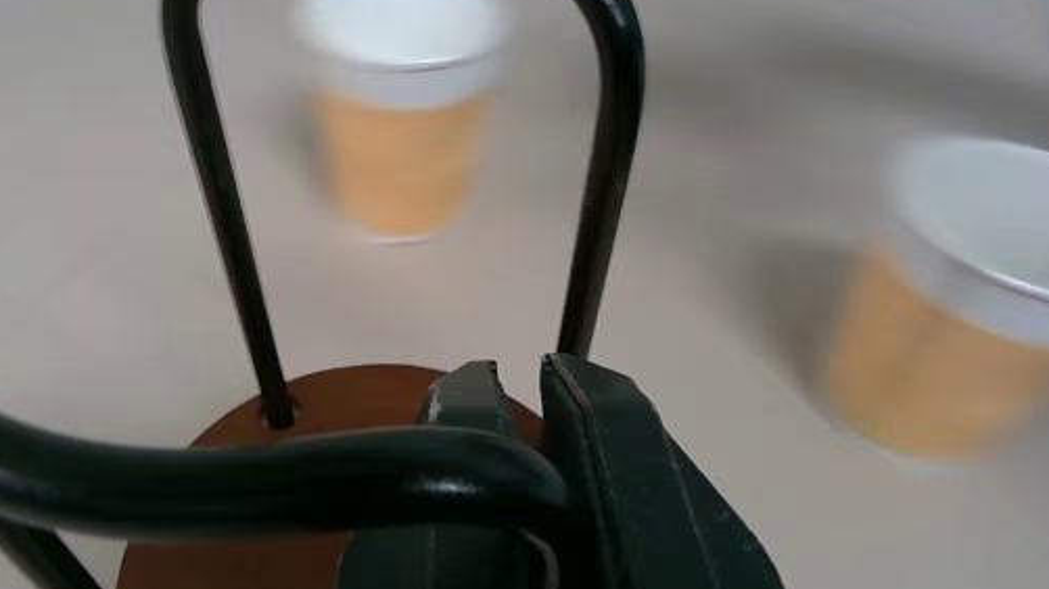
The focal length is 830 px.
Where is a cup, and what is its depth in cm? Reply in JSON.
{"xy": [968, 314], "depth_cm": 22.2}
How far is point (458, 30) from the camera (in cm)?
29.5
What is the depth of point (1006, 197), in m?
0.248
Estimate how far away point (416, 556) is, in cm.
6.4
